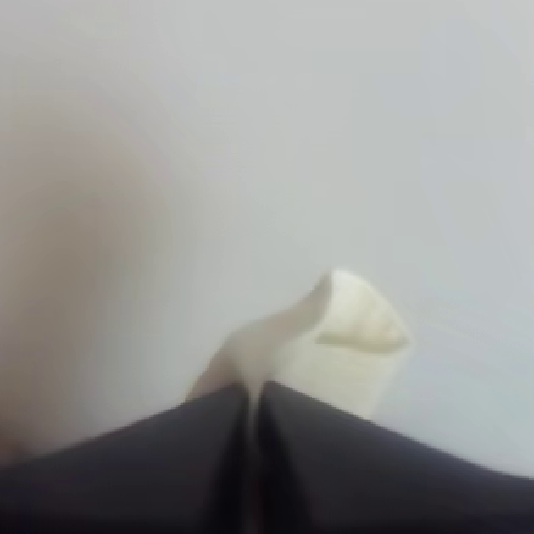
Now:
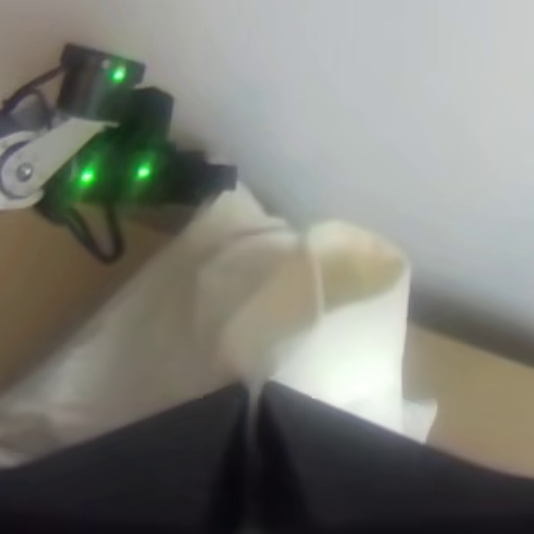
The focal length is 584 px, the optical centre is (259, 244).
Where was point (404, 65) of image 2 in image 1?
[427, 404]
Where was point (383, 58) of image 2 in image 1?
[400, 392]
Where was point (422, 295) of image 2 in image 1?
out of view
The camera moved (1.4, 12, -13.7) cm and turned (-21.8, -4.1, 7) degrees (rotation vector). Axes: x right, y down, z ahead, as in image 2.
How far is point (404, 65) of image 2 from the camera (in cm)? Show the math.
Match in image 1: (427, 404)
Lens distortion: too large to triangulate
Depth ≈ 54.2 cm
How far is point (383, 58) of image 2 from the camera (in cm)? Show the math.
Match in image 1: (400, 392)
Lens distortion: too large to triangulate
Depth ≈ 55.1 cm
